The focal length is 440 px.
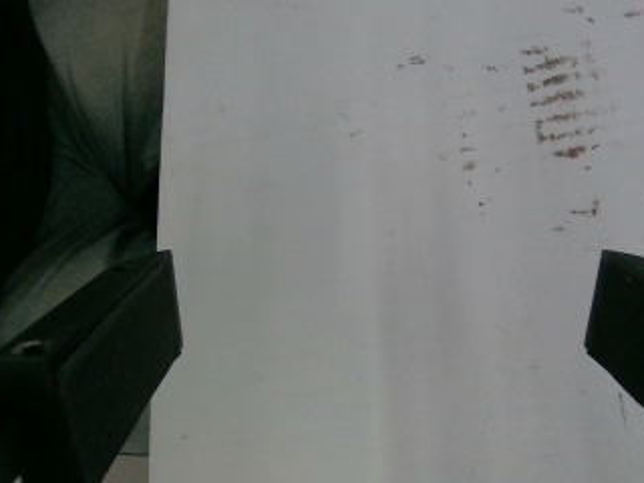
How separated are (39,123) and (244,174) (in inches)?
9.99

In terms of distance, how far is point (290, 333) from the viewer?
234 millimetres

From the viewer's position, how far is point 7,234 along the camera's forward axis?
0.365m

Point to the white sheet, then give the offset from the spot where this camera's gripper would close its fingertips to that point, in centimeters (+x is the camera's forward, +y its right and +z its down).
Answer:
[369, 202], offset (13.1, 1.3, -3.0)

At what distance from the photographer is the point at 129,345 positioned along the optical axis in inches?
2.93

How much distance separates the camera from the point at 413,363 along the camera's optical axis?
0.718ft

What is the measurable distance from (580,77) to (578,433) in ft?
0.619

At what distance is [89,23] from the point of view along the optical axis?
0.426m

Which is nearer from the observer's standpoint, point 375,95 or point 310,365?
point 310,365

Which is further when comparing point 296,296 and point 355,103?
point 355,103

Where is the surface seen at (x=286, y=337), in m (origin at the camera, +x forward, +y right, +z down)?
(0.234, -0.018, 0.051)

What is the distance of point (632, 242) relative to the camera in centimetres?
21.3

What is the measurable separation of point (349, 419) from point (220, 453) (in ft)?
0.226

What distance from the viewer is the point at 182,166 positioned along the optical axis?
0.888 ft

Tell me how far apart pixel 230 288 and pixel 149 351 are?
16.6 centimetres

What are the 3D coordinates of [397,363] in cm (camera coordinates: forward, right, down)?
(22.0, 3.9, 6.2)

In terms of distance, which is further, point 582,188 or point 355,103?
point 355,103

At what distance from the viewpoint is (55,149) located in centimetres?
41.1
